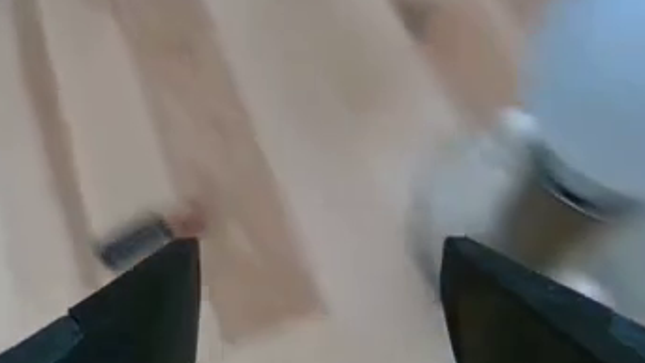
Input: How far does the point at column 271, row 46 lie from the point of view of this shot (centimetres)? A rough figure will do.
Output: 31
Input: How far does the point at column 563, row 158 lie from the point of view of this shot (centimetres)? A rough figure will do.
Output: 14
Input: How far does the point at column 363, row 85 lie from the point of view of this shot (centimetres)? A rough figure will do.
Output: 29
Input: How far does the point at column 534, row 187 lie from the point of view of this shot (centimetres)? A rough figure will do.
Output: 19
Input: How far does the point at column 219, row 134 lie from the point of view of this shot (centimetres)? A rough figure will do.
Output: 29
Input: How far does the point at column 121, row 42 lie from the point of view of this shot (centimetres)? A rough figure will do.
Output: 32
